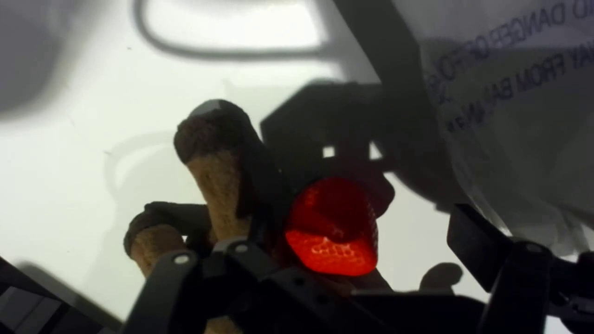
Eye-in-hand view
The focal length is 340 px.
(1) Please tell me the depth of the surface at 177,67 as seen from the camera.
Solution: Around 15.2 cm
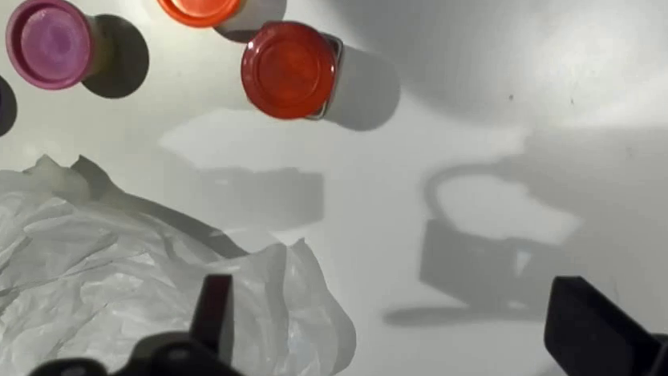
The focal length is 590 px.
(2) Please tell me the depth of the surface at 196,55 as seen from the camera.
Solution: Around 37.3 cm
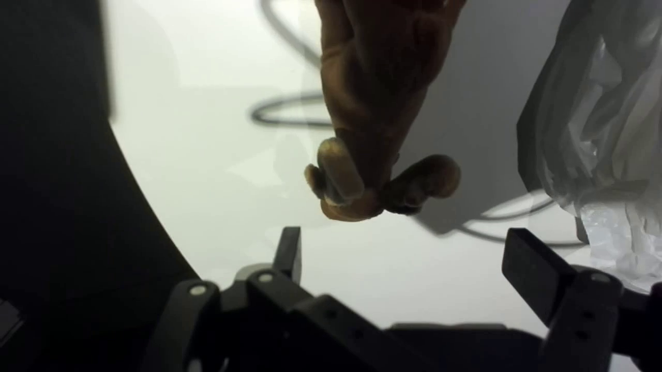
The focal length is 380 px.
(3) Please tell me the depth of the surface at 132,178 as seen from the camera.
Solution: Around 34.0 cm
